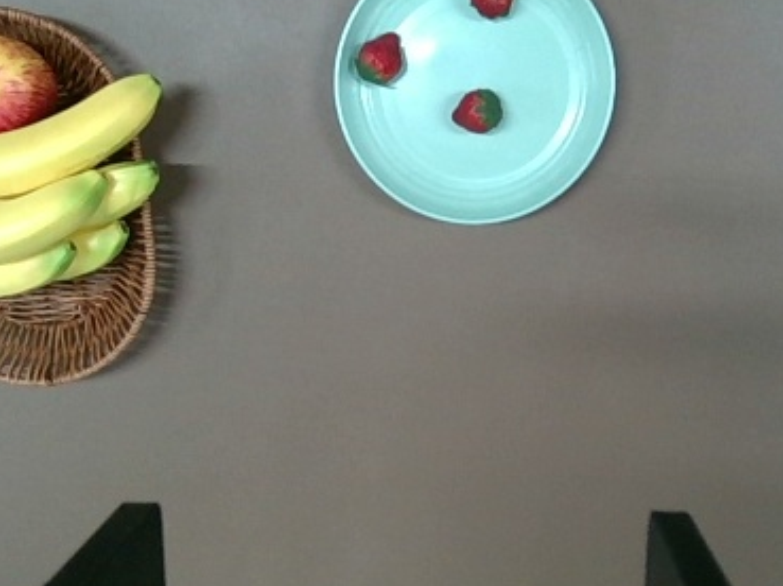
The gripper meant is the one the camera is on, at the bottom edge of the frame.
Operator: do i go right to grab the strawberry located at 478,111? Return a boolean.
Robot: True
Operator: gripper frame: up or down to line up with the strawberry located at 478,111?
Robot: Up.
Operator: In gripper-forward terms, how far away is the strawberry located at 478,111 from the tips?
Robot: 42.5 cm.
